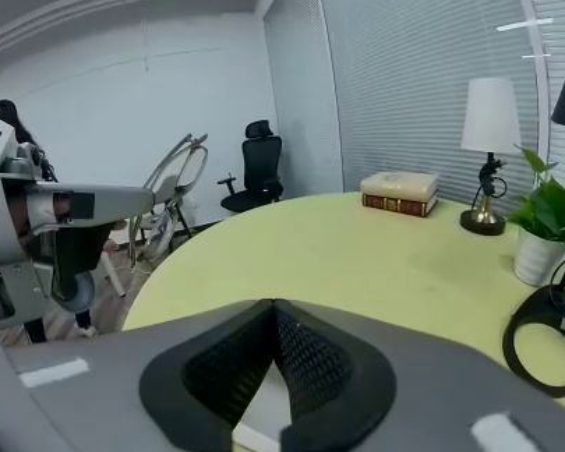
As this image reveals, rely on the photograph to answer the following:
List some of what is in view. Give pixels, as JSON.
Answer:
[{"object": "glasses", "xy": [179, 166]}, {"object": "case", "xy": [262, 406]}]

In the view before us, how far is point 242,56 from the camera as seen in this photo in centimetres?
192.3

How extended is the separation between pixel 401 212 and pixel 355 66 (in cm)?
92.3

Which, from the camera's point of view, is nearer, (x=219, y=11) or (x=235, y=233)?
(x=235, y=233)

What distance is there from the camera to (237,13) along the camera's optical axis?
1.715 m

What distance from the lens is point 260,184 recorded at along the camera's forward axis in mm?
2222

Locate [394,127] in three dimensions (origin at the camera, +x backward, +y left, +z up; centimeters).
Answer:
(-89.9, -55.9, 46.8)

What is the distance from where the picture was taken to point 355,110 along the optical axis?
109.8 centimetres

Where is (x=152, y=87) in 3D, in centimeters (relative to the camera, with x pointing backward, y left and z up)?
(-175.8, 143.4, 147.2)

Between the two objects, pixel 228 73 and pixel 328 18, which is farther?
pixel 228 73

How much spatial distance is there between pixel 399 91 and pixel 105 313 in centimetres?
233.4

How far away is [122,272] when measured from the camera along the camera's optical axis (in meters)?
1.777

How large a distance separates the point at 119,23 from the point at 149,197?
118.71 inches

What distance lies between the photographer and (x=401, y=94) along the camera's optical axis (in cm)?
78.8

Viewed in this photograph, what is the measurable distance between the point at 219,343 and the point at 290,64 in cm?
210.5

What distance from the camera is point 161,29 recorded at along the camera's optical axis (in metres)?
1.533

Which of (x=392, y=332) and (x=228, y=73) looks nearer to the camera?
(x=392, y=332)

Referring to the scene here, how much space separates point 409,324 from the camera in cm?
28.6
